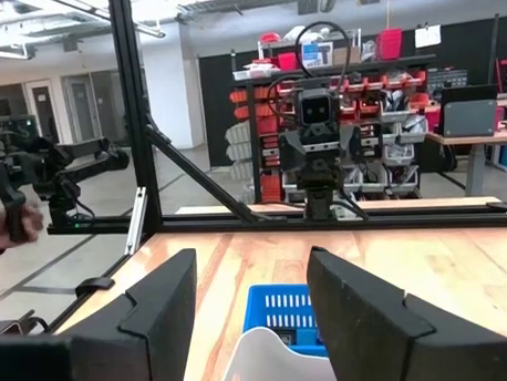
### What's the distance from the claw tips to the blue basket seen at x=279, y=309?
32.9 centimetres

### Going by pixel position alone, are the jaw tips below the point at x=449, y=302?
no

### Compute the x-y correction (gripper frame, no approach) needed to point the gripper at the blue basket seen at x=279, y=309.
right 6.2 centimetres, then down 20.7 centimetres

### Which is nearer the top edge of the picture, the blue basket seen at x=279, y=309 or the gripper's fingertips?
the gripper's fingertips

